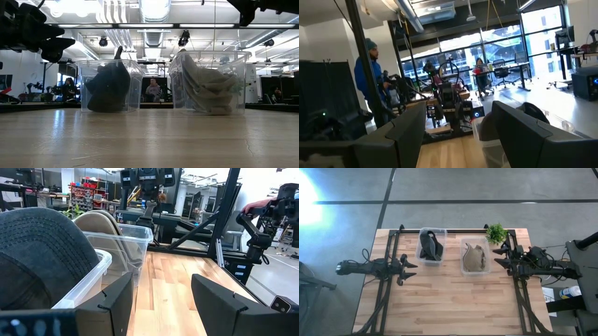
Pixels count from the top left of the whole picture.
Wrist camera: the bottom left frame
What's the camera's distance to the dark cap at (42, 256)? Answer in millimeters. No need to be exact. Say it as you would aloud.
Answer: One hundred seventy-five millimetres.
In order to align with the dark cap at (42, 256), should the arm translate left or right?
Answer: Left.
